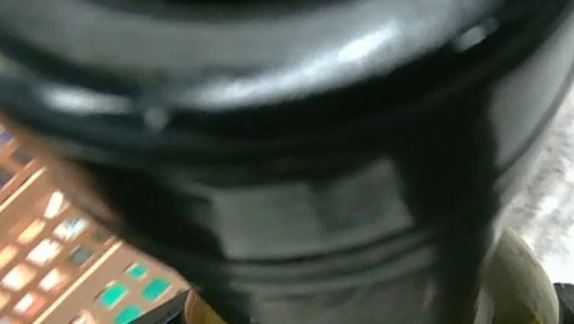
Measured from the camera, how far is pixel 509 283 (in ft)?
0.36

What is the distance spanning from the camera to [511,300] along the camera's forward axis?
10.9 centimetres

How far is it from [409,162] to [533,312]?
0.258ft

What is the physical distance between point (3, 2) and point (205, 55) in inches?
0.52

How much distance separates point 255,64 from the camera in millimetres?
43

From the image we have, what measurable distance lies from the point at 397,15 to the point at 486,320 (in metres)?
0.08

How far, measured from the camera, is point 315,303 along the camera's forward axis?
6.2 centimetres

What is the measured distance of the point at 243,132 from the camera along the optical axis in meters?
0.04

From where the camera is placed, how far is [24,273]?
0.41 m

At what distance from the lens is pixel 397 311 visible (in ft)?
0.22

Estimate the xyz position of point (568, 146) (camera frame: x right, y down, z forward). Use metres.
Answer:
(0.155, -0.010, 0.343)

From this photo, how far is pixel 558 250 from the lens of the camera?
317 millimetres

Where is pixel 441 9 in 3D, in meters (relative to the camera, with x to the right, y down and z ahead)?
(0.010, -0.010, 0.041)

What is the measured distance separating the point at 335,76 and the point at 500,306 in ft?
0.26

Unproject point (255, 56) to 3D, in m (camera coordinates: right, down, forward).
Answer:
(-0.002, -0.006, 0.043)

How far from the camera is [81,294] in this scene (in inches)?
13.27
